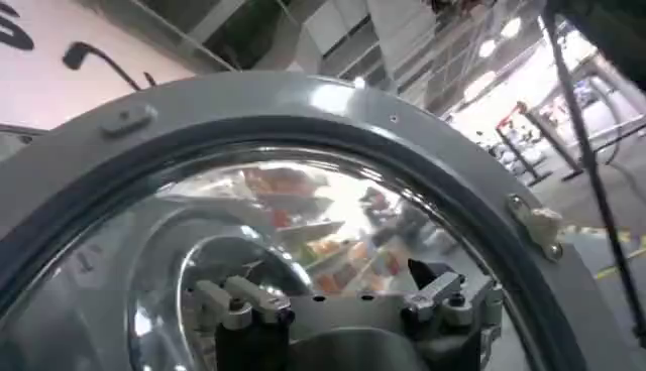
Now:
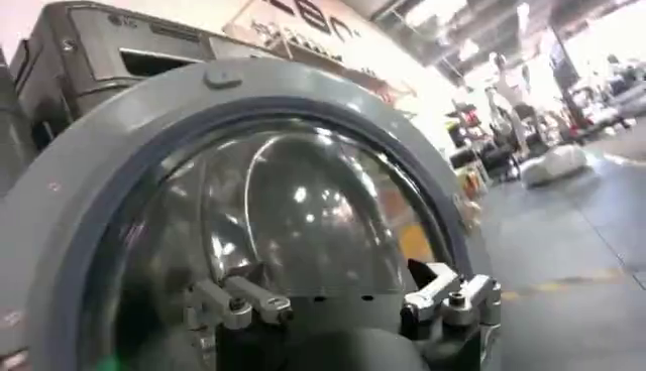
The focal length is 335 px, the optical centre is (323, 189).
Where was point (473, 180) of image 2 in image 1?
[395, 256]
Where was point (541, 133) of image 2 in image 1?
hidden
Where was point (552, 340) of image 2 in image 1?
out of view
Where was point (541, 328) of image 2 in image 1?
out of view
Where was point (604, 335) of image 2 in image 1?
out of view
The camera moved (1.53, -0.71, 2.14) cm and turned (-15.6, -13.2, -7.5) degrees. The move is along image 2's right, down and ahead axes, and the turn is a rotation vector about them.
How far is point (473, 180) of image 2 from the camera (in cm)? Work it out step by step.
In image 1: (395, 256)
Lens distortion: small
With the camera's turn undone = (395, 256) rotated by (15.6, 13.2, 7.5) degrees = (475, 180)
Parallax in x = 475 − 473 = 2 px, too small to triangulate
Depth ≈ 491.1 cm
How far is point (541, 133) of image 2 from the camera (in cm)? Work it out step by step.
In image 1: hidden, so can't triangulate
Depth ≈ 362.3 cm
